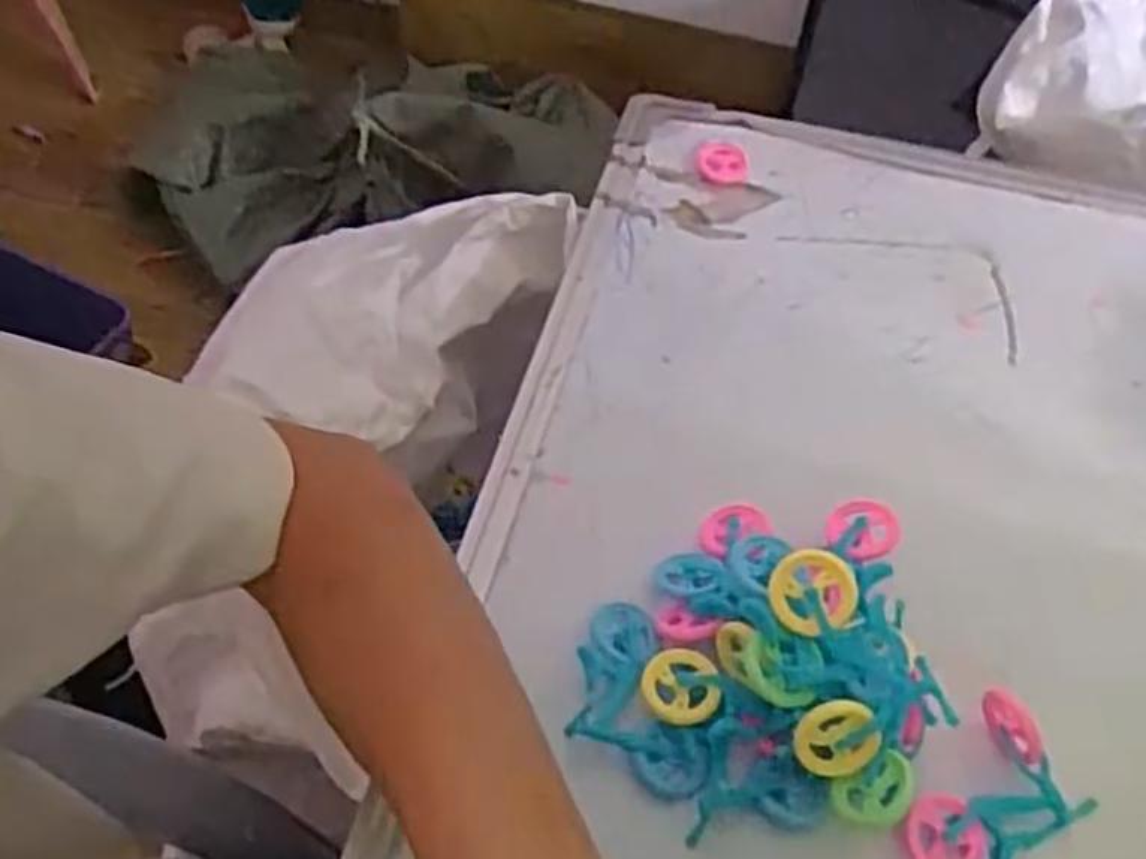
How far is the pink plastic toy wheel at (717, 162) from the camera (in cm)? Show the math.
Endpoints: (694, 162), (747, 162)
True size: about 3.1 cm
Size in the image = 747 - 694 = 53 px
Focal length: about 1100 px
Distance from the camera = focal length * true size / size in the image = 1100 * 3.1 / 53 = 64.3 cm
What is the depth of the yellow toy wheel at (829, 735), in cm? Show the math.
Endpoints: (792, 738), (881, 738)
True size: about 3.1 cm
Size in the image = 881 - 792 = 89 px
Distance from the camera = focal length * true size / size in the image = 1100 * 3.1 / 89 = 38.3 cm
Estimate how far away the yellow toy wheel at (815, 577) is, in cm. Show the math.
Endpoints: (767, 592), (858, 592)
True size: about 3.2 cm
Size in the image = 858 - 767 = 91 px
Distance from the camera = focal length * true size / size in the image = 1100 * 3.2 / 91 = 38.7 cm
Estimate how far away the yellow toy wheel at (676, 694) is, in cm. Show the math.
Endpoints: (640, 690), (721, 690)
True size: about 3.0 cm
Size in the image = 721 - 640 = 81 px
Distance from the camera = focal length * true size / size in the image = 1100 * 3.0 / 81 = 40.7 cm
